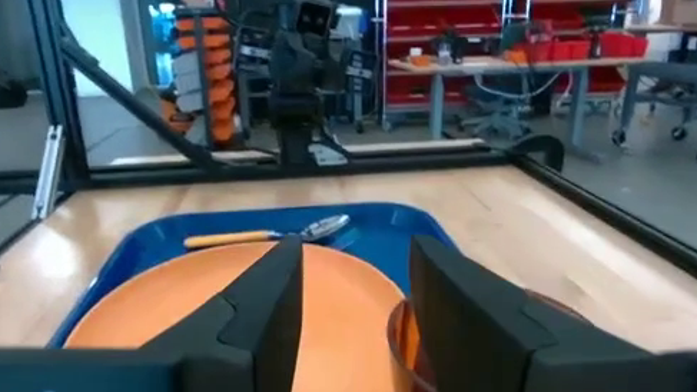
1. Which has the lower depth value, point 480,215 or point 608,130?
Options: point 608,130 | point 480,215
point 480,215
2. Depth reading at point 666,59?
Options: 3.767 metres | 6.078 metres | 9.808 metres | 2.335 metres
3.767 metres
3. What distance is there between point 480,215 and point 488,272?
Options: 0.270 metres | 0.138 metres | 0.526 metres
0.526 metres
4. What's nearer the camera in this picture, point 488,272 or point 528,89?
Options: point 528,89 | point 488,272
point 488,272
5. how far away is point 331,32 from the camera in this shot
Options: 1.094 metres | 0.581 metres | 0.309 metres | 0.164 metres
0.581 metres
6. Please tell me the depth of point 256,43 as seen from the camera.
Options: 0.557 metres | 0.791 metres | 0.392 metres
0.557 metres
